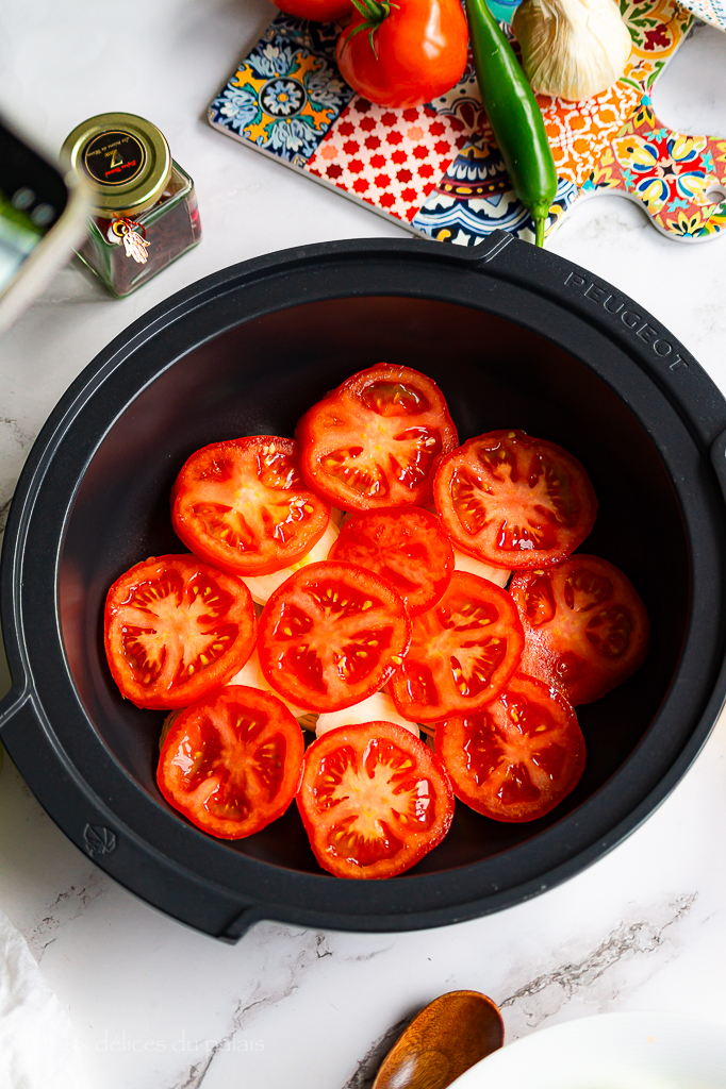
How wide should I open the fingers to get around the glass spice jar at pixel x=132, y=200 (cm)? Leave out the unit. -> 4.8
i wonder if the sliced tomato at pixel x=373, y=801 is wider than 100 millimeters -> No.
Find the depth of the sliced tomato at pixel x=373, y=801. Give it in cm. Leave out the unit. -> 48.8
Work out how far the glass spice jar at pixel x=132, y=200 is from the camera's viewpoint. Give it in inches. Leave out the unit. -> 20.7
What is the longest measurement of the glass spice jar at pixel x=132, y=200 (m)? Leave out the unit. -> 0.080
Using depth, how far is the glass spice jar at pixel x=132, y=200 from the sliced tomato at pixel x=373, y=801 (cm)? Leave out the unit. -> 29.2
